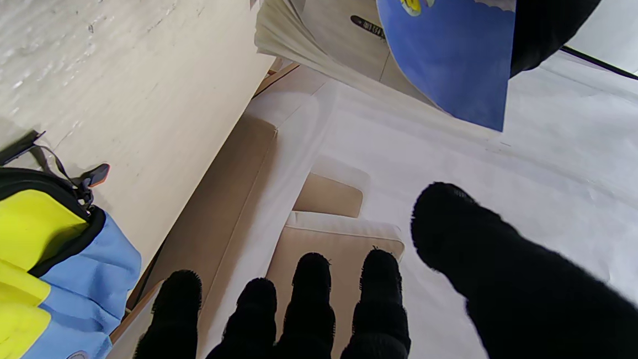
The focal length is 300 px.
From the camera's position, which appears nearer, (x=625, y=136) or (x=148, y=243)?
(x=148, y=243)

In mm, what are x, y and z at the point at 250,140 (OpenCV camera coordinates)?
(-146, -83, 634)

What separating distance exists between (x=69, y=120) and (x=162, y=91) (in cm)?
10.3

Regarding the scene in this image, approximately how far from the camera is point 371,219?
0.58 meters

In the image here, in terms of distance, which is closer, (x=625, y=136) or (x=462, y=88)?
(x=462, y=88)

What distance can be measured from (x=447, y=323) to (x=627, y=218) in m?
0.49

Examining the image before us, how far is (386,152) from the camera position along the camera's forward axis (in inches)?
26.52

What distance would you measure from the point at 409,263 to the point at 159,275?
1.414 ft

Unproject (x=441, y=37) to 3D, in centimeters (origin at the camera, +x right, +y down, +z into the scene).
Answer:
(7.4, -8.6, 18.6)

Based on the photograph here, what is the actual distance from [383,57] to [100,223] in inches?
8.79

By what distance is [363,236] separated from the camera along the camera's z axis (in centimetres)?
55.1

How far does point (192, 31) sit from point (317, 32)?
167 mm

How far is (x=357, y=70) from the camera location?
183 millimetres

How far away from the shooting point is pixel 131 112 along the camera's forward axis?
248 millimetres

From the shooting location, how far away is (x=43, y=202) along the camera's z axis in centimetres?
16.2

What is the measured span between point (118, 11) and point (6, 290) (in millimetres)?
182

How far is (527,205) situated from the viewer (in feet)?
2.14

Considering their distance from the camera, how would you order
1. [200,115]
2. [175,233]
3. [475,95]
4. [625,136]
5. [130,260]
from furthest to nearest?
[625,136] → [175,233] → [200,115] → [130,260] → [475,95]

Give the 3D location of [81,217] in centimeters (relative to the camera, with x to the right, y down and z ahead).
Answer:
(-15.9, 2.6, 19.3)

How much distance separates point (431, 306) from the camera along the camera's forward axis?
20.60 inches

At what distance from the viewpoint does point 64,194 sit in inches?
6.72

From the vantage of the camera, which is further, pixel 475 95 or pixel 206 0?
pixel 206 0

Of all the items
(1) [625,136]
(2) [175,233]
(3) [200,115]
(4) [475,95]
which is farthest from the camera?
(1) [625,136]
